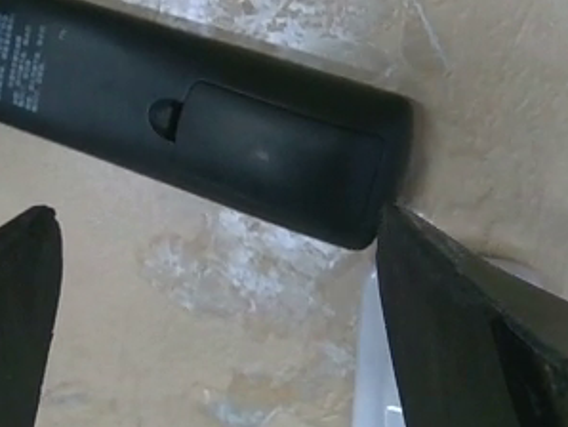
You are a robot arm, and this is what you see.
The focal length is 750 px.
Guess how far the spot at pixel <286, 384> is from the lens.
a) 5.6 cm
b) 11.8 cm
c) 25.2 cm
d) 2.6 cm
c
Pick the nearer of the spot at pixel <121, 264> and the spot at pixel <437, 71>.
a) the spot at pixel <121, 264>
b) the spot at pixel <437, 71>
b
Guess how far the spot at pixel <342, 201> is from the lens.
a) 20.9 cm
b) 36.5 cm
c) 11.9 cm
a
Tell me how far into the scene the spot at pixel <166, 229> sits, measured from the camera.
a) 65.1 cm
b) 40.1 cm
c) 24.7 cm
c
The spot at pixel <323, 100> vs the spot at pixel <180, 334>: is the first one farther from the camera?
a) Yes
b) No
b
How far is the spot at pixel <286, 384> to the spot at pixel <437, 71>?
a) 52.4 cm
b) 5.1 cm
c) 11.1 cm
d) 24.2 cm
c
